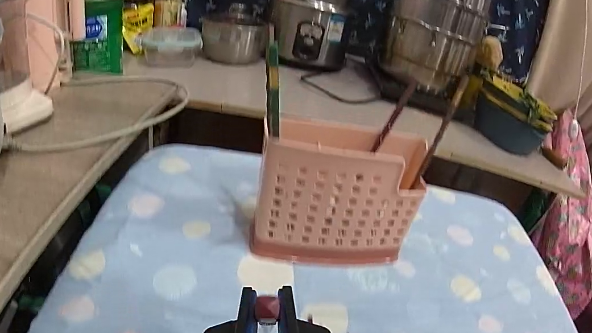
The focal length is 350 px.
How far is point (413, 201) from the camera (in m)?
0.366
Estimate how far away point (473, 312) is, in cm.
35.9
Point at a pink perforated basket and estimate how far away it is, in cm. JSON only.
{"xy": [333, 202], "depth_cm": 35.5}
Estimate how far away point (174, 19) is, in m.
0.928
